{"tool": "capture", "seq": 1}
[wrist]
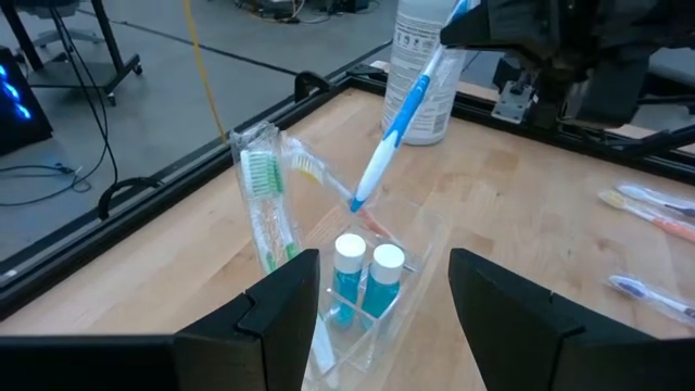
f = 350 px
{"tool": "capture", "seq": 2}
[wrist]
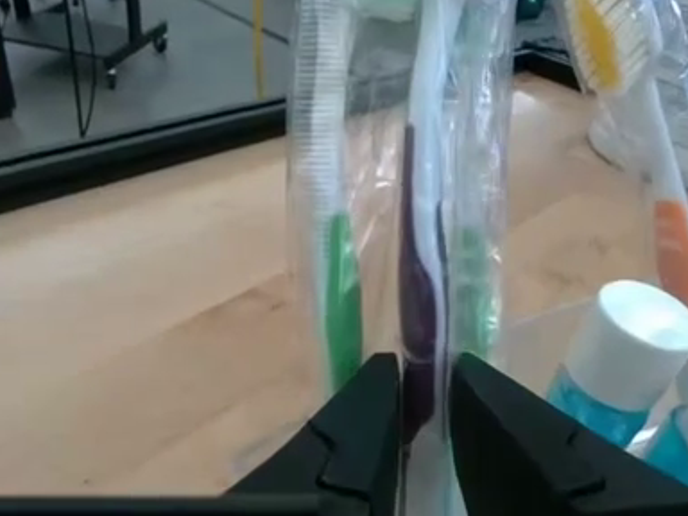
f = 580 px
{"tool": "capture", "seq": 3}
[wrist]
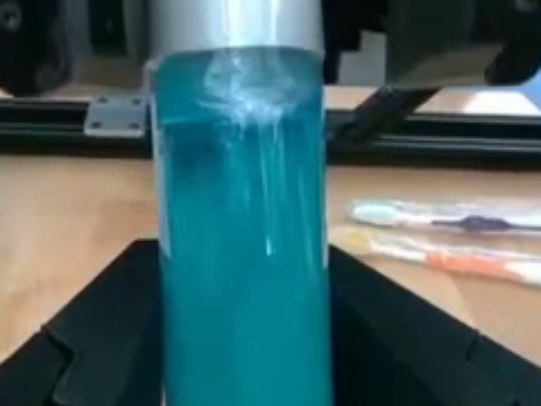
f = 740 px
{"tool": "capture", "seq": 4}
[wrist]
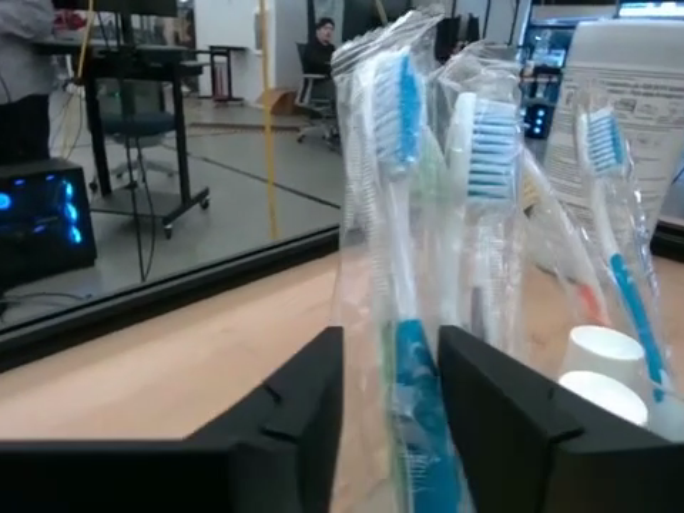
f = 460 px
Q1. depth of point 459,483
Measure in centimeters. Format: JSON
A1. {"result_cm": 10.3}

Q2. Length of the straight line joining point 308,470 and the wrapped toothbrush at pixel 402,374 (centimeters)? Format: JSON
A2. {"result_cm": 4.7}

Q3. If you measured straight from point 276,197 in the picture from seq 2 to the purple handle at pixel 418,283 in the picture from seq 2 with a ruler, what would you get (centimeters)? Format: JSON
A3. {"result_cm": 23.1}

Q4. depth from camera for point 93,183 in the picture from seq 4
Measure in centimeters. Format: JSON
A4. {"result_cm": 285.6}

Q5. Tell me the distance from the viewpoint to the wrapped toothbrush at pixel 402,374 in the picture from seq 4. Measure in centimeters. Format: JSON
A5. {"result_cm": 10.8}

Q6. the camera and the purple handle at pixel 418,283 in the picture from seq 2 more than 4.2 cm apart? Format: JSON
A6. {"result": true}

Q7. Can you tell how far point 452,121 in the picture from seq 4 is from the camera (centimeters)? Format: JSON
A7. {"result_cm": 11.8}

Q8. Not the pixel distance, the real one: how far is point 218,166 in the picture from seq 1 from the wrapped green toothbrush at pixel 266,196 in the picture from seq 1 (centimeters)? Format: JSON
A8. {"result_cm": 27.9}

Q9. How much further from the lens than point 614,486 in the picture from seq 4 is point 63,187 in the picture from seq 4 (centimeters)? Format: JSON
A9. {"result_cm": 199.0}

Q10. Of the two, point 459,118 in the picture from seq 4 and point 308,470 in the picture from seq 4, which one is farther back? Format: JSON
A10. {"result": "point 459,118 in the picture from seq 4"}

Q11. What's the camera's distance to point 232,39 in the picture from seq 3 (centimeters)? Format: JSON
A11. {"result_cm": 8.5}

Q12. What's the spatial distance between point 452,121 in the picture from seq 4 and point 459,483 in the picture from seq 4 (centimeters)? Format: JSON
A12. {"result_cm": 8.7}

